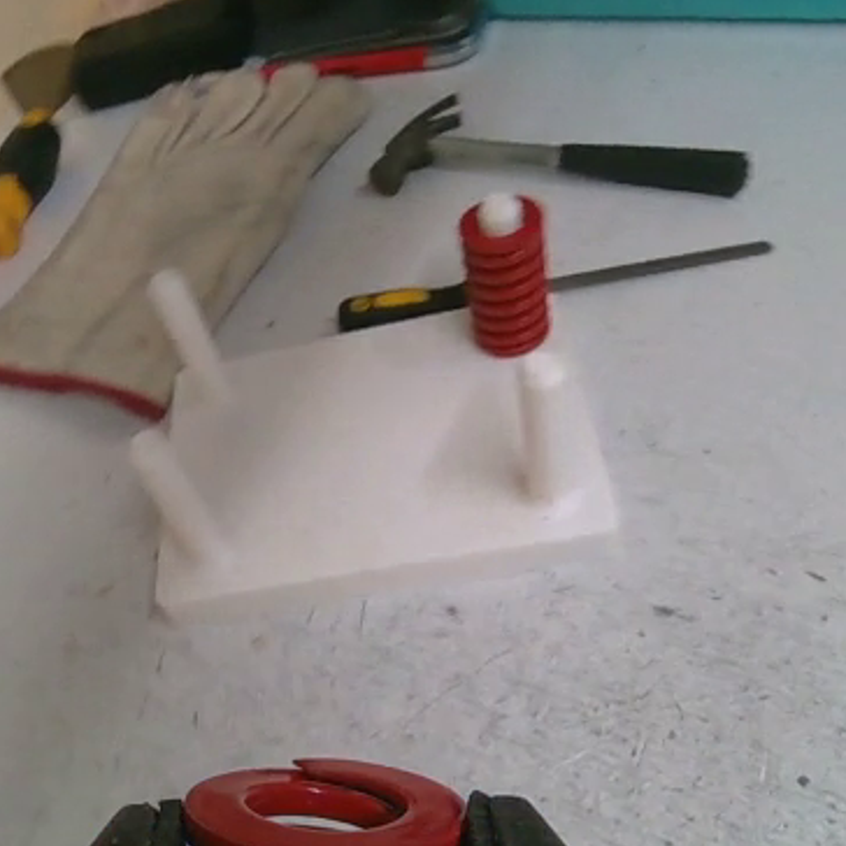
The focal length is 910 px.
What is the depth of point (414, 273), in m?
0.41
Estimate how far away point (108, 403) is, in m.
0.41
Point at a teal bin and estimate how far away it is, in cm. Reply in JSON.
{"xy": [814, 3], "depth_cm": 43.3}
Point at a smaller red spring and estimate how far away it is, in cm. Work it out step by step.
Location: (505, 268)
Opposite edges: (469, 279), (547, 273)
Apparent size = sqrt((547 - 469)^2 + (279 - 273)^2) = 78 px
Physical size ≈ 2.9 cm
Distance = focal length * physical size / apparent size = 910 * 2.9 / 78 = 33.8 cm
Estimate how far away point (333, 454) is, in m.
0.34
